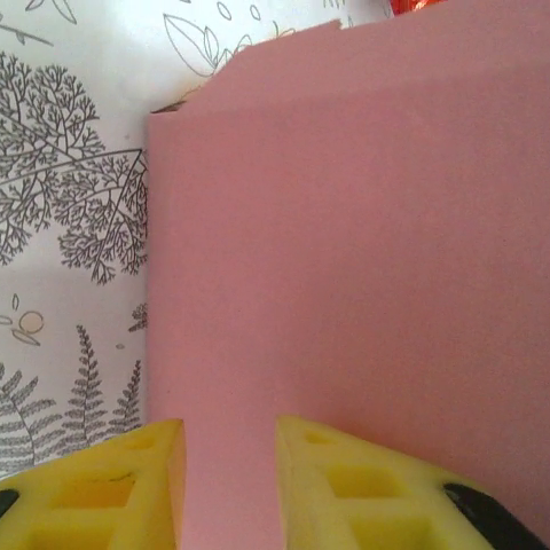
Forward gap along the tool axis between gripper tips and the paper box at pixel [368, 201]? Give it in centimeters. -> approx. 1.3 centimeters
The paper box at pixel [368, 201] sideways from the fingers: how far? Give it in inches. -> right by 1.0 inches
